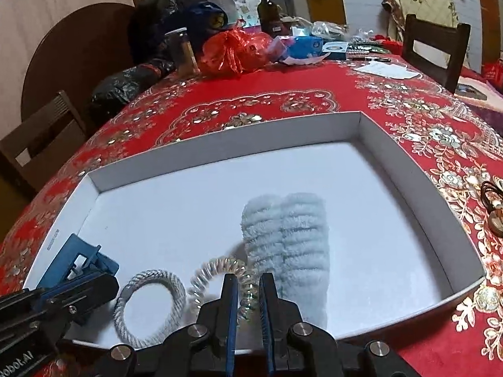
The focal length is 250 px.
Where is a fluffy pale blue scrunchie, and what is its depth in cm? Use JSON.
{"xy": [284, 232], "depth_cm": 13.0}
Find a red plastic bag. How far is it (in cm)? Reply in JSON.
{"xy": [235, 51], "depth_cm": 54.4}
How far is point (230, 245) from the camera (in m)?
0.18
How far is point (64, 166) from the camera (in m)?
0.44
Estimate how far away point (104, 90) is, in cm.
71.8
